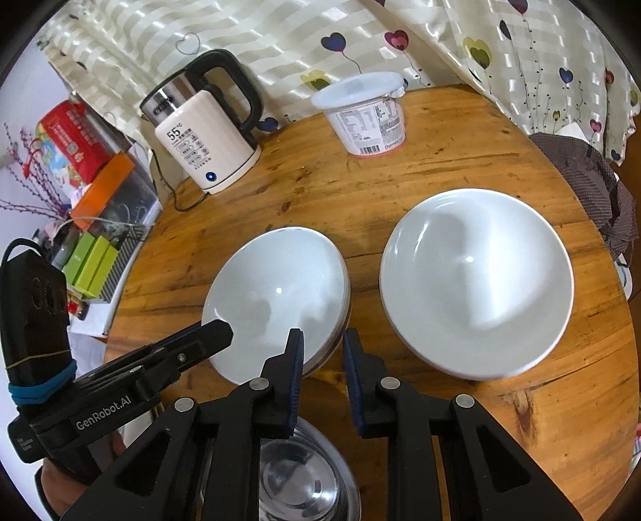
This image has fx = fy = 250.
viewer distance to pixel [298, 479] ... 13 centimeters.
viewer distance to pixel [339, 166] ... 30 centimeters.
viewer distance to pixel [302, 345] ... 11 centimeters.
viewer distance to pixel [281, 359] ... 9 centimeters.
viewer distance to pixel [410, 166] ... 25 centimeters.
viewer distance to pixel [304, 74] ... 38 centimeters.
